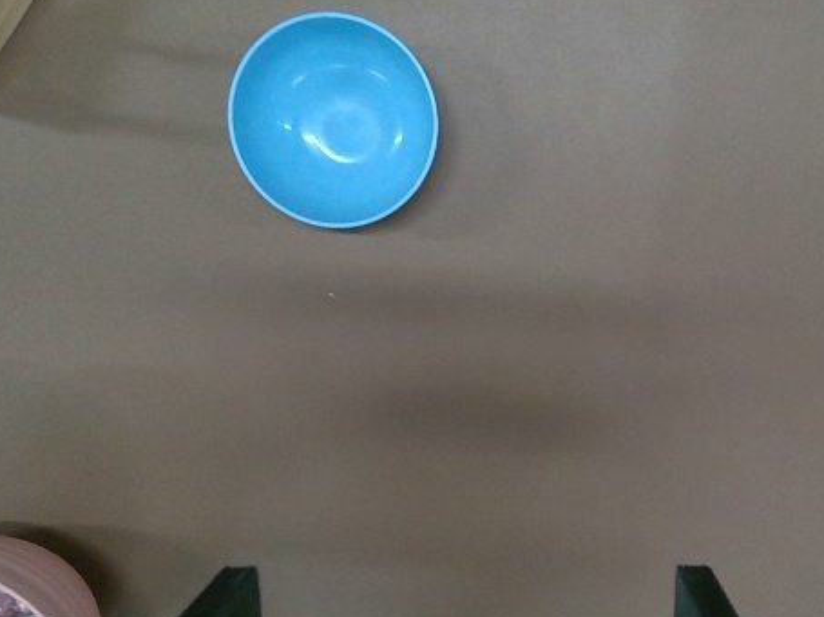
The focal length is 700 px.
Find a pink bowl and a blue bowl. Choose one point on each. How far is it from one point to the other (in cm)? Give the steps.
Pink bowl: pixel (28, 570), depth ≈ 50.7 cm
Blue bowl: pixel (334, 125), depth ≈ 49.3 cm
Gap across the image ≈ 39.3 cm
Depth gap = 50.7 − 49.3 = 1.4 cm
Total distance = √(gap across the image² + depth gap²) = √(39.3² + 1.4²) = 39.3 cm
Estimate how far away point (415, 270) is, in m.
0.525
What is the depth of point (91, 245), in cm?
51.5
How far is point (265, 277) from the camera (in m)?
0.523
